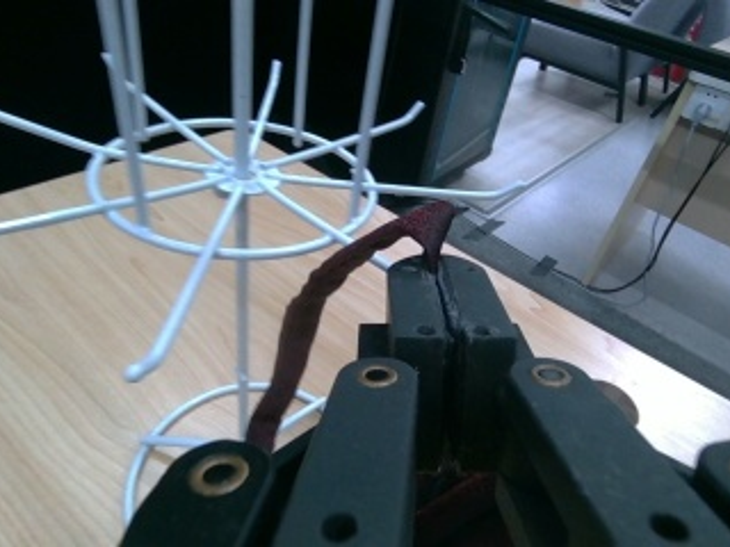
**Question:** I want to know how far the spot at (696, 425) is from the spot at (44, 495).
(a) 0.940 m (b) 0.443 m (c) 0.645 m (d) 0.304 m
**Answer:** b

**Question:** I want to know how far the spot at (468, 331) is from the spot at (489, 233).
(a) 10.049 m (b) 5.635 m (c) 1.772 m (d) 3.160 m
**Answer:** c

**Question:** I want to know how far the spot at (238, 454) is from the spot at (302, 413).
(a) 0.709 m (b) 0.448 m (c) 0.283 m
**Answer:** c

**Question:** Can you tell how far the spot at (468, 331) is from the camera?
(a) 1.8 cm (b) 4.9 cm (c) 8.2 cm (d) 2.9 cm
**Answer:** c

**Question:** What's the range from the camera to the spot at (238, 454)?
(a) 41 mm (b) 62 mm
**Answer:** b

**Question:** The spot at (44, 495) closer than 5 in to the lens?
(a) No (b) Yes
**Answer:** a

